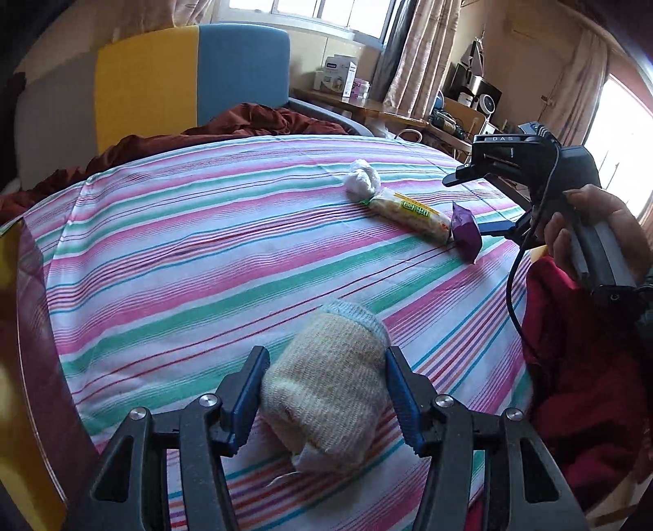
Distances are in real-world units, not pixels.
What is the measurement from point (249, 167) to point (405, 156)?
368 millimetres

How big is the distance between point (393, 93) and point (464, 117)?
0.798 metres

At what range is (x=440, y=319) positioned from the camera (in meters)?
0.187

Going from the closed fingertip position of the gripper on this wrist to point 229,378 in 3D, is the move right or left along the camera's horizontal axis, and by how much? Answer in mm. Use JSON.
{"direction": "left", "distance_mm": 37}

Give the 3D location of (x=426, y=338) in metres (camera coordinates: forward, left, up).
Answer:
(0.172, -0.075, -0.039)

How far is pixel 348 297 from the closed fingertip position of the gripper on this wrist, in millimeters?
62

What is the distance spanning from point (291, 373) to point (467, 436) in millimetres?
70

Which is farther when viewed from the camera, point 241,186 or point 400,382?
point 241,186

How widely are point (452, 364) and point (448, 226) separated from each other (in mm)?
167

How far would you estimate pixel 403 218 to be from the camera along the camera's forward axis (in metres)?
0.266

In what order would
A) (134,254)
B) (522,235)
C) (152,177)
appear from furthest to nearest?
(152,177)
(522,235)
(134,254)

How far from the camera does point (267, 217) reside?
0.232m

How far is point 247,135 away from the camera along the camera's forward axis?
0.411 metres

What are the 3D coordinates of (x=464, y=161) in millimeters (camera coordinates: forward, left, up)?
(1751, -1220, 1095)

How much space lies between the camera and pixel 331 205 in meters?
0.271

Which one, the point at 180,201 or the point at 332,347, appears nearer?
the point at 332,347

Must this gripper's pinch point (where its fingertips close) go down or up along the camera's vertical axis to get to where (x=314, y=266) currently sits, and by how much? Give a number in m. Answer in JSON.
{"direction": "up", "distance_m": 0.051}

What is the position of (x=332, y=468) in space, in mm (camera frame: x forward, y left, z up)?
(83, -3, -74)

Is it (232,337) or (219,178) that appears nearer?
(232,337)

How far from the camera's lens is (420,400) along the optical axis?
0.252 ft

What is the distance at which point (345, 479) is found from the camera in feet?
0.330

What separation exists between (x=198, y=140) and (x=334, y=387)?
0.456 m

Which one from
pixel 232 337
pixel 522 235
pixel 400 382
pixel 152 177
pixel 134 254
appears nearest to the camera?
pixel 400 382

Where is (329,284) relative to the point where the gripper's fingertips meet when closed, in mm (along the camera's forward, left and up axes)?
(60, -4, 36)

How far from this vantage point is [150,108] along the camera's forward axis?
0.519 m

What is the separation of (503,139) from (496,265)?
0.161 meters

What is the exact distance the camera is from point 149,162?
28.1 cm
